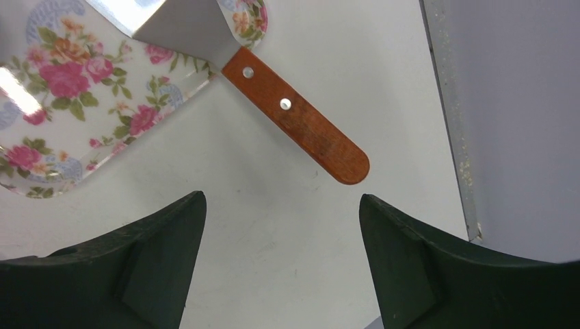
**Question:** Would you say the wooden handle is left or right of the gripper? Tell me briefly.
**Answer:** The wooden handle lies to the gripper's right.

**Question:** Determine how far the end effector tips are from the flowered tray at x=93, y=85. Round it. Use a full sentence.
**Answer:** The flowered tray is located 16 centimeters from the end effector's fingertips.

**Question:** What is the distance between the camera and the steel spatula? Round it. Use a full sentence.
**Answer:** In this image, the depth of the steel spatula is roughly 19 centimeters.

**Question:** What lateral correction lines the TCP up with the steel spatula? Round it. Use a full sentence.
**Answer:** The lateral shift required before the jaws line up with the steel spatula is 7 centimeters to the left.

